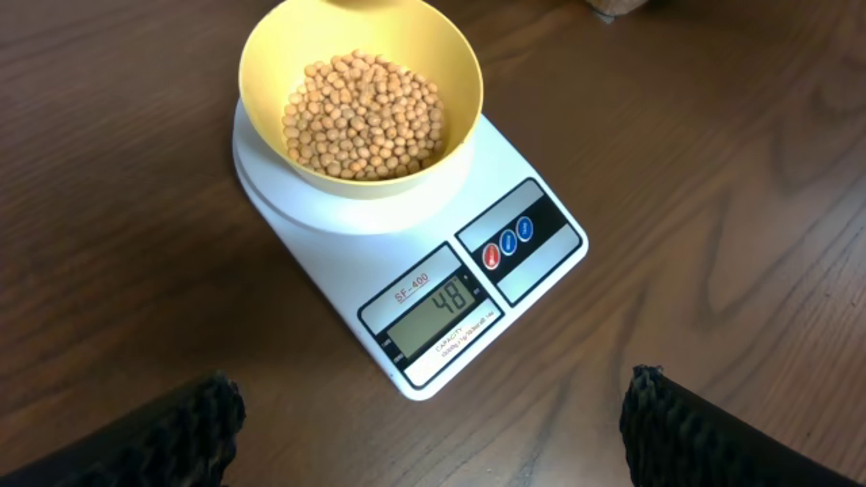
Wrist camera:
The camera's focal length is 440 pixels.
Gripper vs the pale yellow-green bowl at x=455, y=79 in the camera picture: move up or move down to point straight at it? Answer in a sentence.
Answer:
In my own camera frame, to point at the pale yellow-green bowl at x=455, y=79 I have to go up.
The gripper needs to line up with the pale yellow-green bowl at x=455, y=79; what side-to-side move does that take in cm? Answer in a sentence.
Answer:
For the fingers to line up with the pale yellow-green bowl at x=455, y=79, the hand should shift 1.1cm right.
Is the white scale at x=405, y=264 less than 7.8cm from the gripper's fingertips? Answer yes or no.
Answer:
No.
How far should I advance the hand so its fingertips are level with the pale yellow-green bowl at x=455, y=79 in cm? Answer in a sentence.
Answer:
In the gripper's forward direction, the gap from the tips to the pale yellow-green bowl at x=455, y=79 measures 19.7cm.
